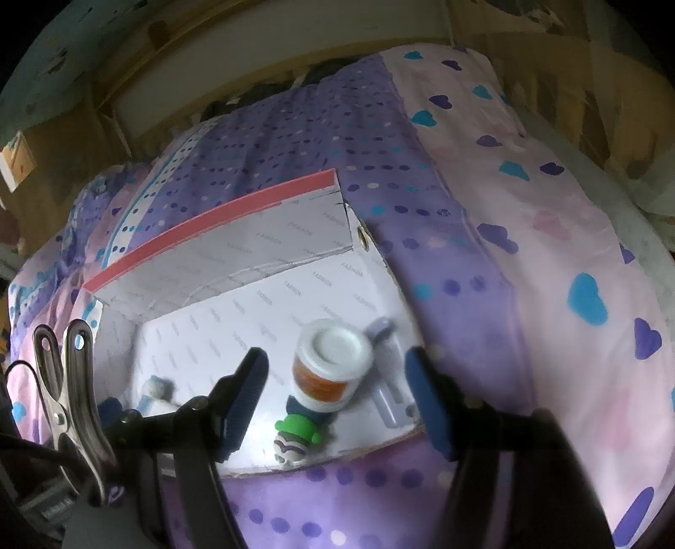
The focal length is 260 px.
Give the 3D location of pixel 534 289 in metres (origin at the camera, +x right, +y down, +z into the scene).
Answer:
(0.140, 0.003, 0.147)

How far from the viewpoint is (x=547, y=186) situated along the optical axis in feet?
0.73

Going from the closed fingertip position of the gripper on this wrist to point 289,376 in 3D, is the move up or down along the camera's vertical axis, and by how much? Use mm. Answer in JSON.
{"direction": "down", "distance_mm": 28}

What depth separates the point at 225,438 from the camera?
2.63 inches

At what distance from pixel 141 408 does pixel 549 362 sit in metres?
0.31

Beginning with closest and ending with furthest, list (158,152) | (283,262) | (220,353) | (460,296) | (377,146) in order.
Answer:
(460,296) < (220,353) < (283,262) < (377,146) < (158,152)

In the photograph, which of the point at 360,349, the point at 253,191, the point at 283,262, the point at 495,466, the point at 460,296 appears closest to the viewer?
the point at 495,466

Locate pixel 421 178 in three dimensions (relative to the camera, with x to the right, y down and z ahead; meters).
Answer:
(0.088, -0.112, 0.248)

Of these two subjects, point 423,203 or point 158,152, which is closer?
point 423,203

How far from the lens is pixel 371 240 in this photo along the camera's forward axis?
0.528ft

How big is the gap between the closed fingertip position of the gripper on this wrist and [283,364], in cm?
6.8

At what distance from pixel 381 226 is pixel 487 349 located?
0.13 m

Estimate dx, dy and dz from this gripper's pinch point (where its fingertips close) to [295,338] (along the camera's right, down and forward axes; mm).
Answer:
(-33, 4, 61)

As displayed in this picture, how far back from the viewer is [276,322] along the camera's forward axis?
0.20 meters

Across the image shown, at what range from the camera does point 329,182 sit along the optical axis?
6.46 inches

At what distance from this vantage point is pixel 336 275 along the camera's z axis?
214 mm

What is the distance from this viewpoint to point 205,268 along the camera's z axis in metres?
0.20

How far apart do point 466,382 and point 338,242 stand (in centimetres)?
14.7

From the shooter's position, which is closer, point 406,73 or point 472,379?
point 472,379

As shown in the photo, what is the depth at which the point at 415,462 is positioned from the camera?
11.7cm

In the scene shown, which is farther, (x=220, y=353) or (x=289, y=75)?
(x=289, y=75)

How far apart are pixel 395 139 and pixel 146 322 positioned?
38.4 cm

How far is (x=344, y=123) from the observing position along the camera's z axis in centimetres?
34.5

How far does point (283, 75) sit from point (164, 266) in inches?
43.22

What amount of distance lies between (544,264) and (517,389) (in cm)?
10.1

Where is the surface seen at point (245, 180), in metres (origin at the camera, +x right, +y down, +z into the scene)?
(-0.146, -0.165, 0.367)

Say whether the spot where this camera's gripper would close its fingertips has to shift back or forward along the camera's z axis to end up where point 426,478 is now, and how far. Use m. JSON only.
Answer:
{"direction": "back", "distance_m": 0.021}
